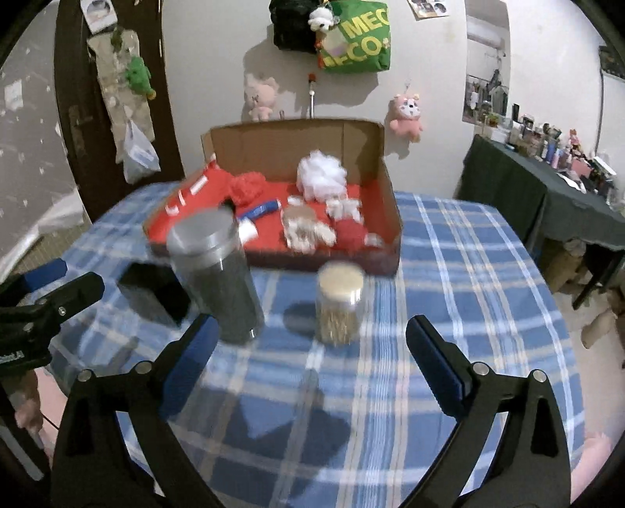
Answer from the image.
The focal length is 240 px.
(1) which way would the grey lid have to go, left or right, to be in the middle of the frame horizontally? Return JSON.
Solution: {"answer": "right"}
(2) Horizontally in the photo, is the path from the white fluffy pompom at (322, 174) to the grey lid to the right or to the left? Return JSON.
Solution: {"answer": "left"}
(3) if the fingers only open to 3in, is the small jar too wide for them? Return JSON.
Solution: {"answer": false}
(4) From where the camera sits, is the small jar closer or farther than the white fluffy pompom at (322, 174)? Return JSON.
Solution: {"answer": "closer"}
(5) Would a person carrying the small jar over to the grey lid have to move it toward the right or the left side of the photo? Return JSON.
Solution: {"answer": "left"}
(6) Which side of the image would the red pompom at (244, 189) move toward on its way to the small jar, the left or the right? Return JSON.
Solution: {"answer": "right"}
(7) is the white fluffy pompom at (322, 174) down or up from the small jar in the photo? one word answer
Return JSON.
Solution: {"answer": "up"}
